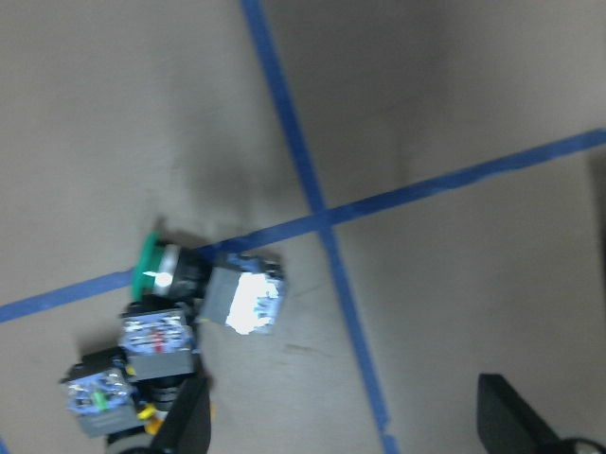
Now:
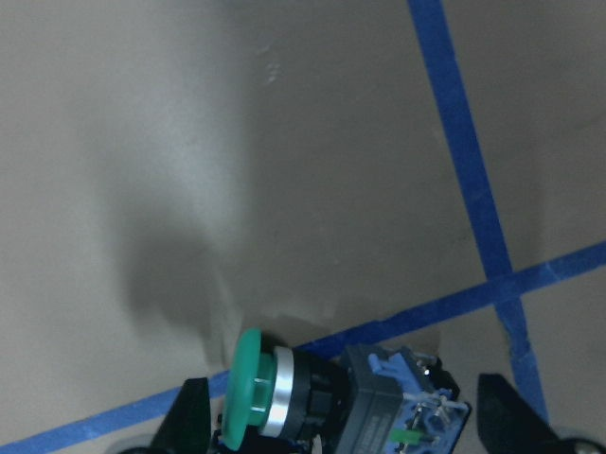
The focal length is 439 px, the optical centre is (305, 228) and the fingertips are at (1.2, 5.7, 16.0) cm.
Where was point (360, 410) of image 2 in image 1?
[215, 279]
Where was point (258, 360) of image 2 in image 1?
[153, 248]
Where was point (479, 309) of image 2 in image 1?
[306, 233]
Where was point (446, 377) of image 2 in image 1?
[281, 273]
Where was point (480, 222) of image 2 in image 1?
[304, 174]
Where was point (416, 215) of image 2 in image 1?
[263, 166]
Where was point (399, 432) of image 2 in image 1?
[240, 296]
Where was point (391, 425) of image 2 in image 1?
[235, 290]
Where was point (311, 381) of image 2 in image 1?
[187, 261]
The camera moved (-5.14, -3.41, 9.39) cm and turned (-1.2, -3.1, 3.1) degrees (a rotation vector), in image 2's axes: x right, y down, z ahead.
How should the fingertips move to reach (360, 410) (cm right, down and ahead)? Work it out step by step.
In image 1: (215, 279)
Lens distortion: small
With the camera's turn undone = (215, 279) rotated by (1.2, 3.1, -3.1) degrees = (242, 273)
Disparity in y = 273 - 410 = -137 px
Pixels from centre = 273 - 228 = 45 px
Depth = (focal length * move down - pixels from centre * move ahead) / disparity = (439 * (-3.41) - 45 * 9.39) / (-137) = (-1496.99 - 422.55) / (-137) = -1919.54 / (-137) = 14.0 cm
Right of the camera = (x - centre x) * depth / focal length = (360 - 305) * 14.0 / 439 = 1.8 cm
Down from the camera = (y - centre y) * depth / focal length = (410 - 228) * 14.0 / 439 = 5.8 cm
Offset = (right, down, depth) - fingertips = (1.8, 5.8, 14.0) - (1.2, 5.7, 16.0) = (0.6, 0.1, -2.0) cm
Between the fingers? yes
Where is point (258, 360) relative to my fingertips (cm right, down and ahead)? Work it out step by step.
In image 1: (153, 248)
Lens distortion: small
With the camera's turn undone = (153, 248) rotated by (1.2, 3.1, -3.1) degrees = (180, 246)
Disparity in y = 246 - 360 = -114 px
Pixels from centre = 246 - 228 = 18 px
Depth = (focal length * move down - pixels from centre * move ahead) / disparity = (439 * (-3.41) - 18 * 9.39) / (-114) = (-1496.99 - 169.02) / (-114) = -1666.01 / (-114) = 14.6 cm
Right of the camera = (x - centre x) * depth / focal length = (258 - 305) * 14.6 / 439 = -1.6 cm
Down from the camera = (y - centre y) * depth / focal length = (360 - 228) * 14.6 / 439 = 4.4 cm
Offset = (right, down, depth) - fingertips = (-1.6, 4.4, 14.6) - (1.2, 5.7, 16.0) = (-2.8, -1.3, -1.4) cm
Between the fingers? maybe
